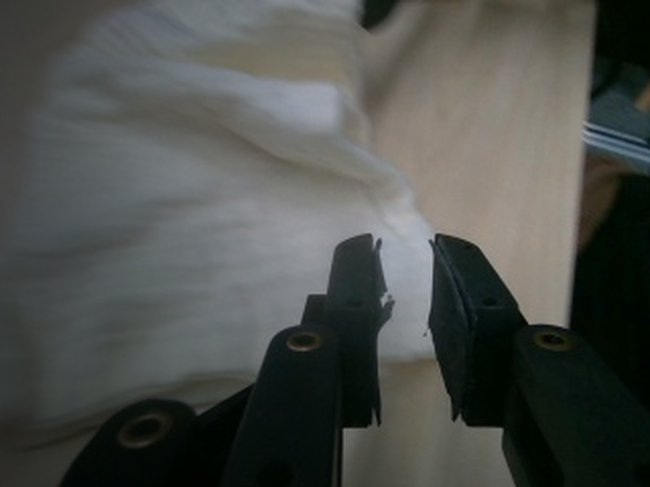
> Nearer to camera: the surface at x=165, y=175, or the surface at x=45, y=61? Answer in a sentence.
It's the surface at x=165, y=175.
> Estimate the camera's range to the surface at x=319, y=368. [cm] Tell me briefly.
Roughly 6.3 cm from the viewpoint.
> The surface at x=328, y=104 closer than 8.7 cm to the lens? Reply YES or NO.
NO.
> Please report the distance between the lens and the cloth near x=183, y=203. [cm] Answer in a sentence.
I'd say 16.9 cm.
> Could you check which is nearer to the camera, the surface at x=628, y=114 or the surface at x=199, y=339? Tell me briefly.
The surface at x=199, y=339.
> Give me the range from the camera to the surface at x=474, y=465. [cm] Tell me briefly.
Roughly 13.5 cm.
